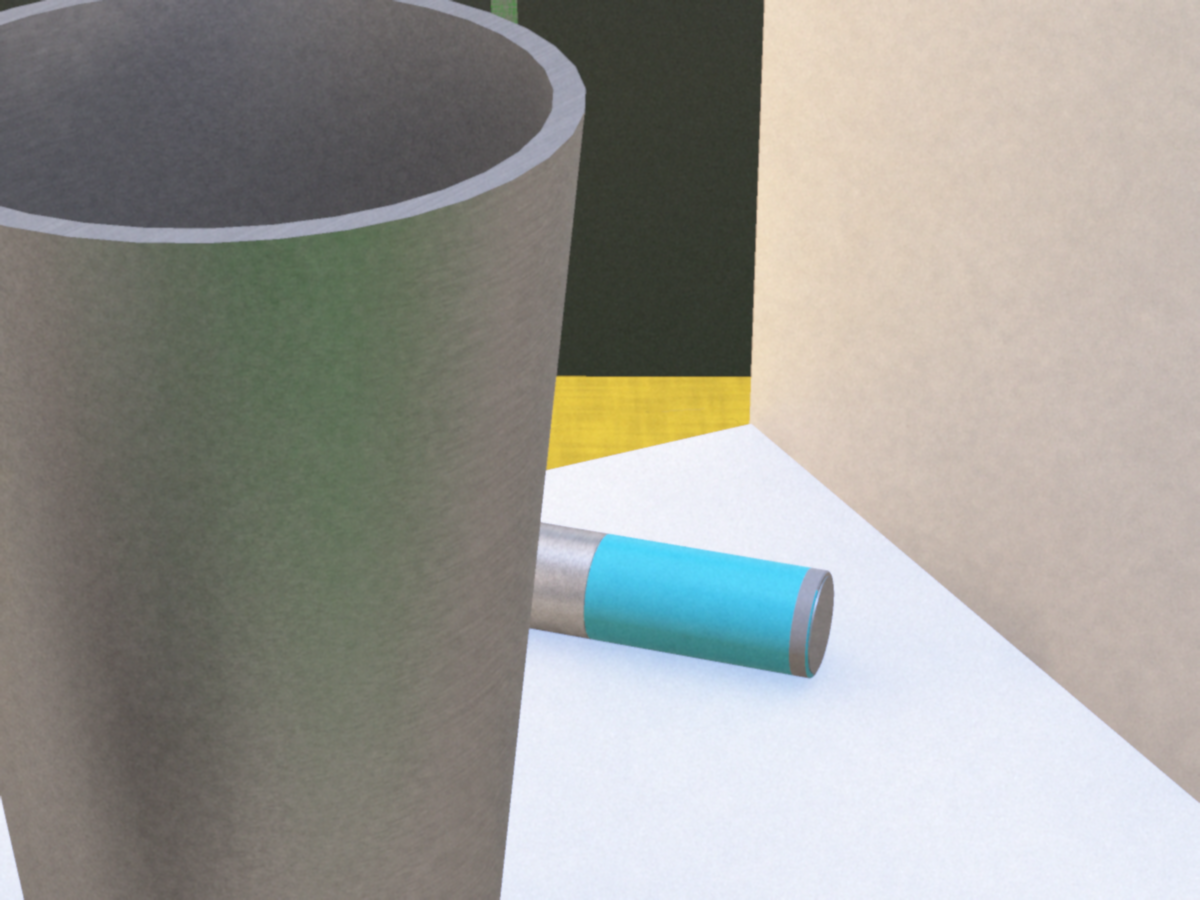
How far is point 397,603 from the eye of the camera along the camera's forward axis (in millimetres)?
267

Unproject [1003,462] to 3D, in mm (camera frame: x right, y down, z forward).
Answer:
(53, 2, 381)

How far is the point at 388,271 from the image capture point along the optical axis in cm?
24.8

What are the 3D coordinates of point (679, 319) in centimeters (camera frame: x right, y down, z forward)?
(4.7, -7.8, 173.4)

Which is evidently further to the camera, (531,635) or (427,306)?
(531,635)

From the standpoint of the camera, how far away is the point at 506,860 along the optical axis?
345 millimetres

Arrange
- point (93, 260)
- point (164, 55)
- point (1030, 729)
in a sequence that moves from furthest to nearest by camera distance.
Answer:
point (1030, 729)
point (164, 55)
point (93, 260)

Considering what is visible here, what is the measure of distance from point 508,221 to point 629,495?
172mm

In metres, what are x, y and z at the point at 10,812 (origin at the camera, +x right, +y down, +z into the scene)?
(-0.059, 0.036, 0.292)

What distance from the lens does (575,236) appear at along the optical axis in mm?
1709

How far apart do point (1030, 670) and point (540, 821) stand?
7.3cm

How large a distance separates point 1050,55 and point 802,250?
0.074m

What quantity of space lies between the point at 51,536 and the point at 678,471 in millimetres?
181

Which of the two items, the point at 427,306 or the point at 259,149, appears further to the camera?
the point at 259,149

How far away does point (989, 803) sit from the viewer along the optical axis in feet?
1.169

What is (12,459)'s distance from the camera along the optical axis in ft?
0.848

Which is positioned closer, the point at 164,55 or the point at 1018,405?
the point at 164,55

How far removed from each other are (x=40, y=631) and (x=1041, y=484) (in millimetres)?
152

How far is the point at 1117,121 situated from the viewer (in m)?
0.343

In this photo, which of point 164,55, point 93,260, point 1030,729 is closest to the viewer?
point 93,260

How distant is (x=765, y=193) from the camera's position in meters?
0.426

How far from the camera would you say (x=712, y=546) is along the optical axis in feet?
1.351
